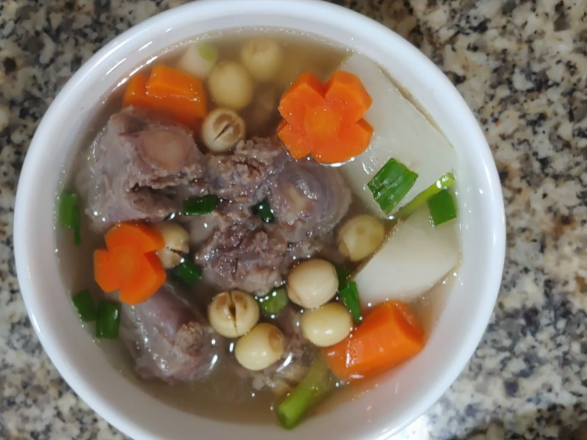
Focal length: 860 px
- does the orange carrot at (377, 342) sit further than 30 inches away from the lens
Write 1 for yes and 0 for no.
- 0
- I want to know how far the chopped green onion at (306, 394) is from the camera.
- 11.0 inches
- Distance of the white radish slice at (394, 137) from the lens?
- 10.6 inches
